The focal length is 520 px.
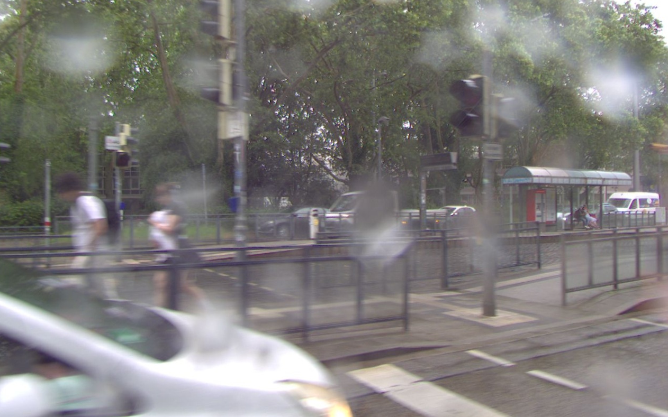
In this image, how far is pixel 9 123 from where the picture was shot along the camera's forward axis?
23847 mm

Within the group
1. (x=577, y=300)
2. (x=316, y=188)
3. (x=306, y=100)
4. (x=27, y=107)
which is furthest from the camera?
(x=306, y=100)

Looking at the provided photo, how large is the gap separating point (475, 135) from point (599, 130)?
41.6m

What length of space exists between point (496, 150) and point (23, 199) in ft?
78.8

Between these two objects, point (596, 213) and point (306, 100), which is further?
point (306, 100)

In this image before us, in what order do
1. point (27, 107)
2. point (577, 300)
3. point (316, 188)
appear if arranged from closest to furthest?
1. point (577, 300)
2. point (27, 107)
3. point (316, 188)

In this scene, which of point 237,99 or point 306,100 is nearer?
point 237,99

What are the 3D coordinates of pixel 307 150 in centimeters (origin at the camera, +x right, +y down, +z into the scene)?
(-176, -360, 3379)

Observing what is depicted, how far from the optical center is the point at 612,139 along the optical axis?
44131 mm

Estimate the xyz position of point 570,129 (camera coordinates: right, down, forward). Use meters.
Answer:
(19.39, -6.31, 44.83)

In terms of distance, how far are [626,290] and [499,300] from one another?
1.93 meters

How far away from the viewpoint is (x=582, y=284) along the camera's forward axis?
8.48 m

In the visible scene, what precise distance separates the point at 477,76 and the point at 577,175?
21.5 metres

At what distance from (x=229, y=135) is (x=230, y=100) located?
18.4 inches

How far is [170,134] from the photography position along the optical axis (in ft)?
103

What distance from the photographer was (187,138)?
30004 millimetres

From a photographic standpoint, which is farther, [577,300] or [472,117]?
[577,300]

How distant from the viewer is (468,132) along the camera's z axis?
23.5 feet

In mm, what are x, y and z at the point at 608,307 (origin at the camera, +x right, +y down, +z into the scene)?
(3768, 1306, 7581)

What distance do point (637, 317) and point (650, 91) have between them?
58.8 metres

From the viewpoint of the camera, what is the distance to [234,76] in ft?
22.4

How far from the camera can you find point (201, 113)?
35.8m

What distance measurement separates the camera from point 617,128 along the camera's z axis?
1686 inches
